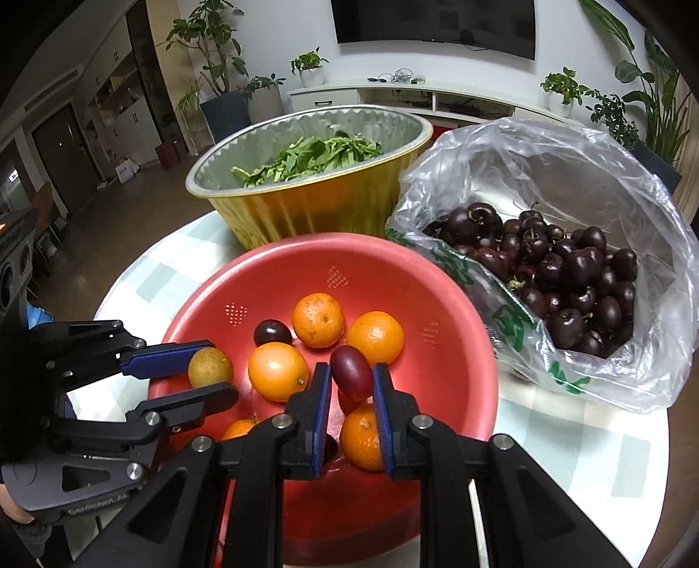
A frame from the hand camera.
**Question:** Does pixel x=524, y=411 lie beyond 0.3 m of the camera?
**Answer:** No.

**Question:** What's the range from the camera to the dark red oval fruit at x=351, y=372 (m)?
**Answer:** ~0.115 m.

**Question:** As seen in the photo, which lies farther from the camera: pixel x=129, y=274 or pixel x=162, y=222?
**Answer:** Pixel x=162, y=222.

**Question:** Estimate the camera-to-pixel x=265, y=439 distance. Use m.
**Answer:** ~0.070 m.

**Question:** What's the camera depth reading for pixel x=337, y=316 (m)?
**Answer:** ~0.181 m.

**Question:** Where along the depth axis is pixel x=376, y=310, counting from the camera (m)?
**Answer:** ~0.188 m.

